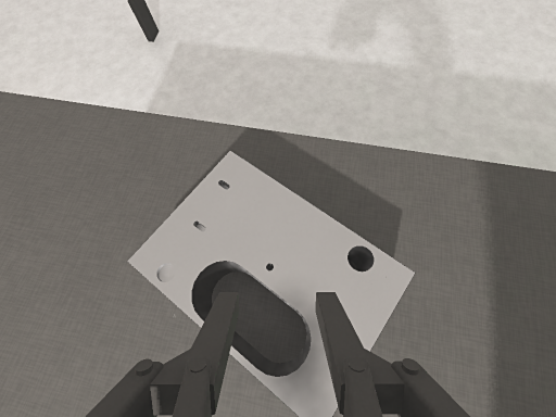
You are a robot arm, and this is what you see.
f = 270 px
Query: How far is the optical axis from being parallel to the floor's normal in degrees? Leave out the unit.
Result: 21
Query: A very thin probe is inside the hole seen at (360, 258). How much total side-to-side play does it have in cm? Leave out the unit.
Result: 2.3
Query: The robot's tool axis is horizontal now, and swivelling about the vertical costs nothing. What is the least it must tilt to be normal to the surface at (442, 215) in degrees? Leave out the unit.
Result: 90
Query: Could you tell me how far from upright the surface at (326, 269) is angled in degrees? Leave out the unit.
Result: 90
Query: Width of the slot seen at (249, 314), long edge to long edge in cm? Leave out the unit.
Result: 5.4
